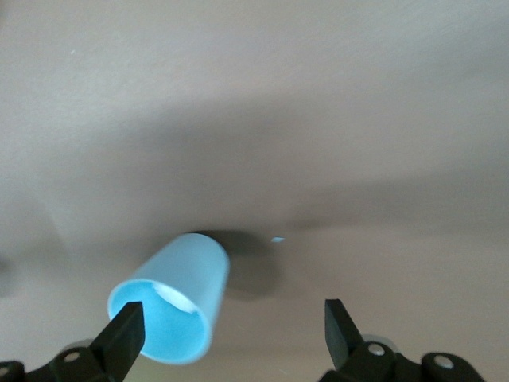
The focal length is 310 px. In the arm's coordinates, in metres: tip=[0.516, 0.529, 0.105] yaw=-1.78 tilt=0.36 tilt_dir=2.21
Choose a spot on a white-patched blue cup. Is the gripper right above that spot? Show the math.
White-patched blue cup: pixel (179, 286)
Going straight down, the gripper lands at: (271, 220)
Error right in the picture ≈ -0.043 m
Error up in the picture ≈ -0.010 m
Picture right, in the arm's axes = (cos(yaw), sin(yaw)) = (cos(-1.78), sin(-1.78)) = (-0.208, -0.978)
Picture up, in the arm's axes = (-sin(yaw), cos(yaw)) = (0.978, -0.208)
Move = error right × picture right + error up × picture up = -0.043 × (-0.208, -0.978) + (-0.010) × (0.978, -0.208) = (-0.001, 0.044) m
Goal = tip + move = (0.516, 0.529) + (-0.001, 0.044) = (0.515, 0.573) m
Distance to move = √((-0.001)² + 0.044²) = 0.044 m
Lined up (within 0.02 m)? 0.044 ≥ 0.02, so no
